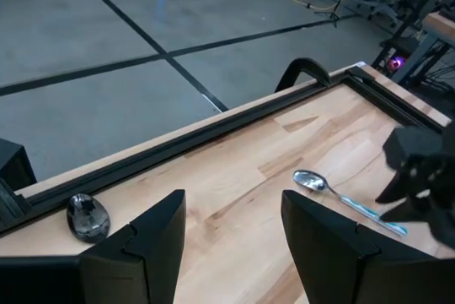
Q: Estimate the distance between the fingertips and the silver spoon located at x=310, y=180. Use inches. Number only.
A: 13.3
